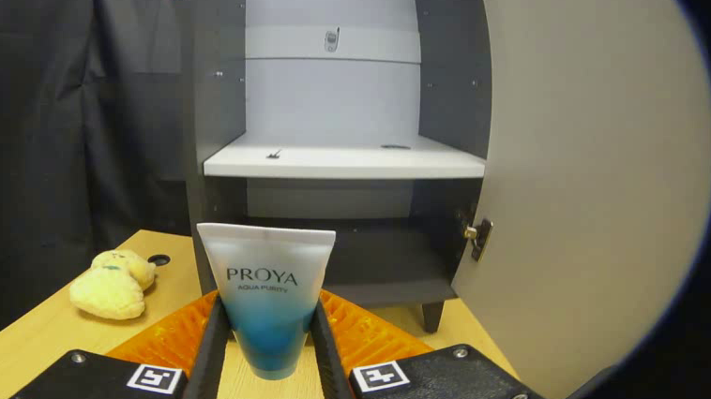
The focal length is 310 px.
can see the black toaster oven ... false
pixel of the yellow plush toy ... (113, 283)
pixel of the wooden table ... (60, 339)
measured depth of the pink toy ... pink toy not found
